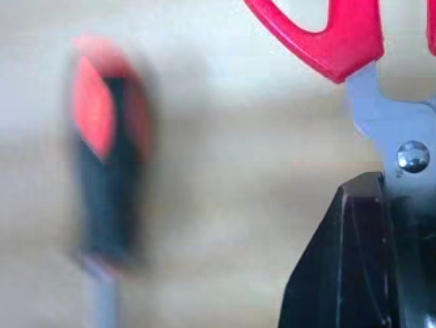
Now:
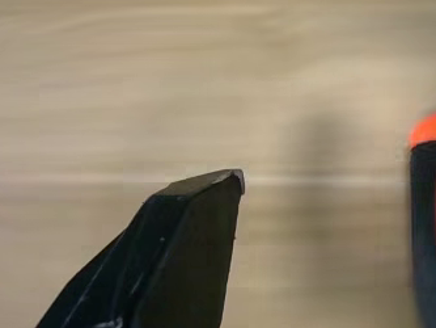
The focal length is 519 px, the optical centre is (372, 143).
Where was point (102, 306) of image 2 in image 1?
on the gripper
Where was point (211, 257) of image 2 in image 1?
on the gripper
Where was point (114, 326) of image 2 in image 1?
on the gripper
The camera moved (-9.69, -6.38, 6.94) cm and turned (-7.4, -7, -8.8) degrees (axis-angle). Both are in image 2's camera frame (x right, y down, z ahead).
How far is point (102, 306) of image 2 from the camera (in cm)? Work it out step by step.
Same point in image 1: it moves with the camera, so can't triangulate
Estimated depth ≈ 6.1 cm
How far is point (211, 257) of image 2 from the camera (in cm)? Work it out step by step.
Same point in image 1: it moves with the camera, so can't triangulate
Estimated depth ≈ 8.3 cm
